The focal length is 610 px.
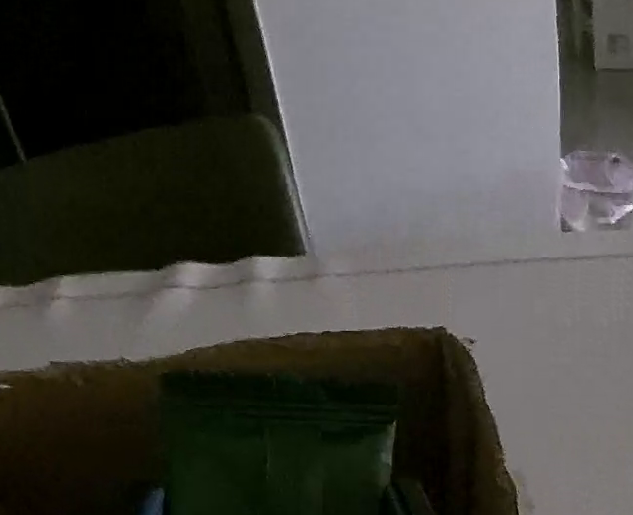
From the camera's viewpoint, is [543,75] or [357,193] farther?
[357,193]

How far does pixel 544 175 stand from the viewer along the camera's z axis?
1288mm

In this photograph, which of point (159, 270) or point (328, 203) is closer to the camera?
point (159, 270)

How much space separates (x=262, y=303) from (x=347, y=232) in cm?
92.4

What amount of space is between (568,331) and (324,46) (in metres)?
0.907

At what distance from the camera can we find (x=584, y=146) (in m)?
2.229

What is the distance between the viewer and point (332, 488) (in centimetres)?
10.7

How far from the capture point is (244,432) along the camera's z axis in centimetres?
11.2

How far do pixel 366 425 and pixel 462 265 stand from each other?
0.380 metres

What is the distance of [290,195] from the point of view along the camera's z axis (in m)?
0.561

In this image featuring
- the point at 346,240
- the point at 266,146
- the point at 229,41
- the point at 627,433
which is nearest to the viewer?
the point at 627,433

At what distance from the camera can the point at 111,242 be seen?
0.582 meters

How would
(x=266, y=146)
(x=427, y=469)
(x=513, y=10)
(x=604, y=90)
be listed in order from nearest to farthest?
(x=427, y=469) → (x=266, y=146) → (x=513, y=10) → (x=604, y=90)

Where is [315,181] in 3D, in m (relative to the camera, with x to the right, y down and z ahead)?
(-0.002, -0.168, 1.330)

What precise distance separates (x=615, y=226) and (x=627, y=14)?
1959 millimetres

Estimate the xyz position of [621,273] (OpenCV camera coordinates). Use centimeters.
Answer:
(24.1, 0.7, 43.8)

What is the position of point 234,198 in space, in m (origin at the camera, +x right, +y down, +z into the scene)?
(-0.076, -0.055, 0.561)

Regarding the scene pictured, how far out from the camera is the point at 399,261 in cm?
50.1

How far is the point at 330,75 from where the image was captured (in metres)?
1.193

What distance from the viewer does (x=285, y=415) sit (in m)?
0.115

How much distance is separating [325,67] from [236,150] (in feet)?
2.286

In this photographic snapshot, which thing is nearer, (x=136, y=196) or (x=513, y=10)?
(x=136, y=196)

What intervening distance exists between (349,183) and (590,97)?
75.92 inches
